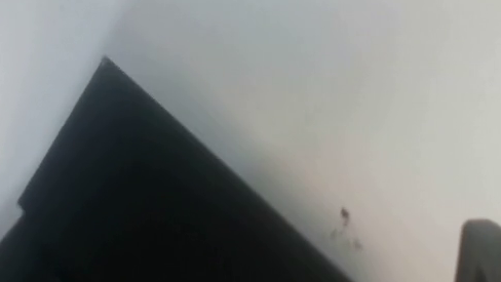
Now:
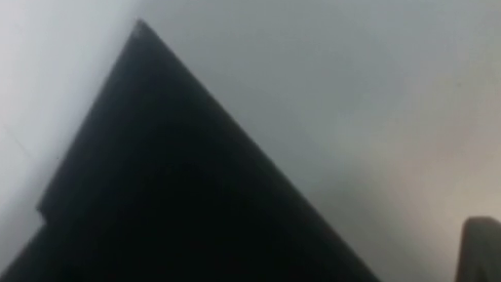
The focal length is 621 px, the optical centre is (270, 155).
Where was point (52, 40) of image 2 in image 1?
[14, 102]
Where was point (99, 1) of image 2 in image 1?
[53, 73]
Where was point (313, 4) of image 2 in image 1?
[219, 73]
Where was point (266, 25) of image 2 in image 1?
[185, 88]
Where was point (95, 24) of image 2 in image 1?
[50, 89]
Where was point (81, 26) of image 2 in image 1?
[38, 91]
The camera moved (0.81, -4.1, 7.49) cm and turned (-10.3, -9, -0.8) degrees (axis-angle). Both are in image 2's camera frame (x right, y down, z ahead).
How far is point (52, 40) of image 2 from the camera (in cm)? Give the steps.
Same point in image 1: (14, 102)
Lens distortion: small
Without the rotation = (14, 102) rotated by (10.3, 9, 0.8) degrees = (118, -11)
Shift in x = 118 − 52 = 66 px
Pixels from centre = 118 − 270 = -152 px
Depth = (focal length × move right − pixels from centre × move ahead) / shift = (621 × 0.81 − (-152) × 7.49) / 66 = (503.01 − (-1138.48)) / 66 = 1641.49 / 66 = 24.9 cm
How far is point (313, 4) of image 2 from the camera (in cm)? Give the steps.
Same point in image 1: (219, 73)
Lens distortion: small
Without the rotation = (219, 73) rotated by (10.3, 9, 0.8) degrees = (319, -45)
Shift in y = -45 − 4 = -49 px
Pixels from centre = -45 − 155 = -200 px
Depth = (focal length × move down − pixels from centre × move ahead) / shift = (621 × (-4.1) − (-200) × 7.49) / (-49) = (-2546.1 − (-1498)) / (-49) = -1048.1 / (-49) = 21.4 cm
